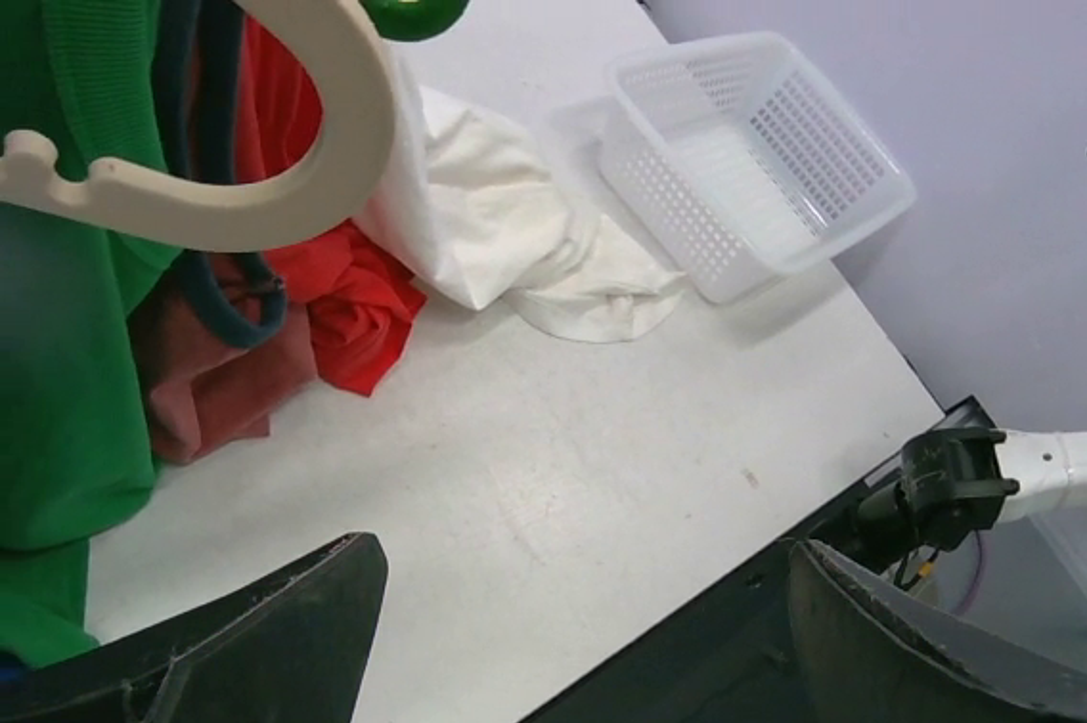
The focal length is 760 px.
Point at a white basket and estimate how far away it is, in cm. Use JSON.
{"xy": [737, 152], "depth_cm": 91.3}
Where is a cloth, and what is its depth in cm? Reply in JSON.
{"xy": [469, 209], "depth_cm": 57.6}
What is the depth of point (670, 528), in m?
0.612
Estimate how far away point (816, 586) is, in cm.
13.0
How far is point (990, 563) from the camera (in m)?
0.790
